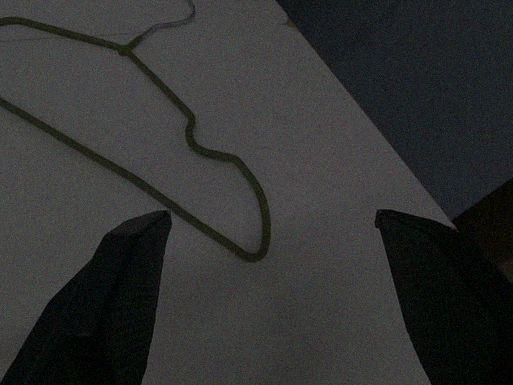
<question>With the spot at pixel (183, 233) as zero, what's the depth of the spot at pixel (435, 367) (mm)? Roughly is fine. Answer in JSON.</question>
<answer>{"value_mm": -98}</answer>
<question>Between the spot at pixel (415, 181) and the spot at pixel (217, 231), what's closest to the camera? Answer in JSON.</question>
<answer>{"value": "spot at pixel (217, 231)"}</answer>
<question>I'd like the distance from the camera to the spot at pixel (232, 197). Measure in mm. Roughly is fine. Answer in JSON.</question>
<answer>{"value_mm": 195}</answer>
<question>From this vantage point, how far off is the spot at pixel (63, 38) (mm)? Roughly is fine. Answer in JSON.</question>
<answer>{"value_mm": 233}</answer>
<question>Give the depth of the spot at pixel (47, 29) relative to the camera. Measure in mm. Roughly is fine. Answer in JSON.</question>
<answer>{"value_mm": 232}</answer>
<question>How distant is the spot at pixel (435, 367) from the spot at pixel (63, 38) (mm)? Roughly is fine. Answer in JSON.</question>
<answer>{"value_mm": 262}</answer>
